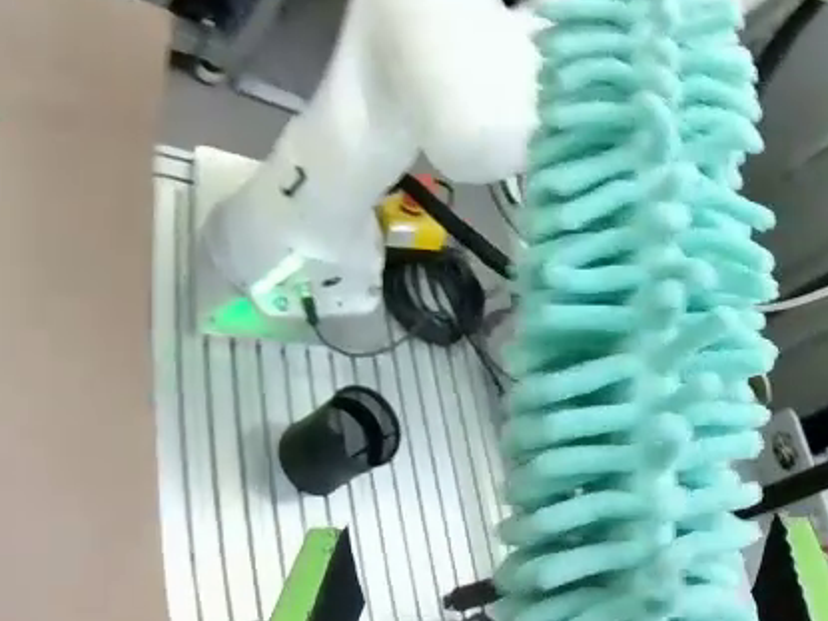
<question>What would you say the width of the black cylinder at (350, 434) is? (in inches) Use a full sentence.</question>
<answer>For the black cylinder at (350, 434), the width is 2.4 inches.</answer>
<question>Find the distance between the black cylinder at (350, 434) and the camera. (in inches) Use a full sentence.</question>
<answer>The picture puts the black cylinder at (350, 434) at a depth of 21.6 inches.</answer>
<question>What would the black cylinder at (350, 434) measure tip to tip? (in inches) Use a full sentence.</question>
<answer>The maximum extent of the black cylinder at (350, 434) is roughly 4.0 inches.</answer>
